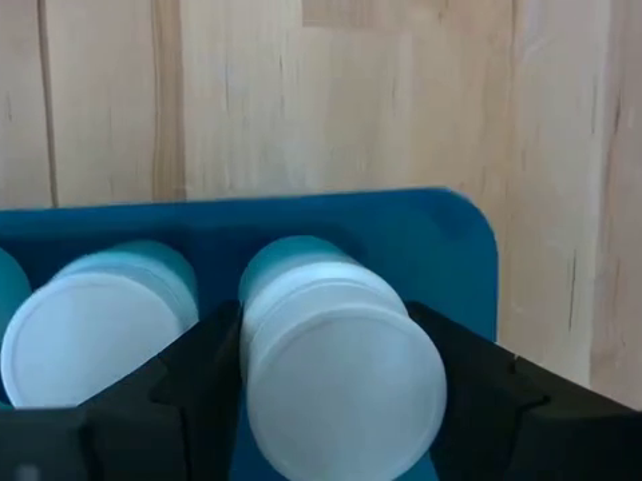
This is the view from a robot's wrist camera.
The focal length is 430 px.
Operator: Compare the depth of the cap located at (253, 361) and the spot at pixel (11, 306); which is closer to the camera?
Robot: The cap located at (253, 361)
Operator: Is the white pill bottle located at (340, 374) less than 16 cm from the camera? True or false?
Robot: True
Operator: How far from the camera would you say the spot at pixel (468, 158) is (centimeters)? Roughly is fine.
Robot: About 19 cm
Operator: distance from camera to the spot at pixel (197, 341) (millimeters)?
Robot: About 80 mm
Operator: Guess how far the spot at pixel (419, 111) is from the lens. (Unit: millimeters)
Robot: About 178 mm
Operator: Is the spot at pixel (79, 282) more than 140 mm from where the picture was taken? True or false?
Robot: False
